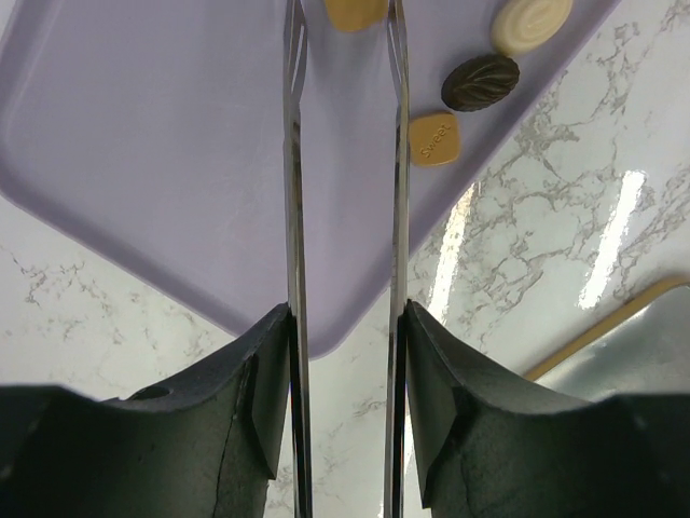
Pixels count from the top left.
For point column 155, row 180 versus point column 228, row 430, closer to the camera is point column 228, row 430.
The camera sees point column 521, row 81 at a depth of 21.1 cm.
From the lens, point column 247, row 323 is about 25.6 cm away.
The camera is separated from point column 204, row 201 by 23.2 cm.
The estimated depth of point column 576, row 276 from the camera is 25.1 cm.
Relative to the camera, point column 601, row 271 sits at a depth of 25.0 cm.
